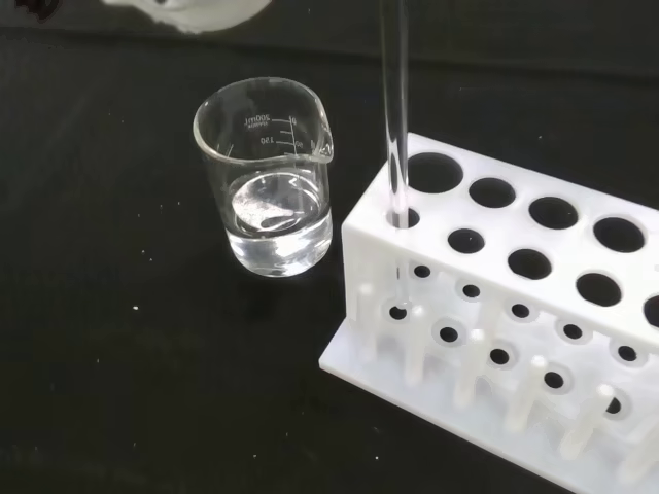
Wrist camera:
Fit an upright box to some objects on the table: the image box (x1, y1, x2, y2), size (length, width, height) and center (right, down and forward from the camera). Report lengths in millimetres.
- glass beaker: [194, 77, 334, 277], [65, 64, 97], [-32, -34, 357] mm

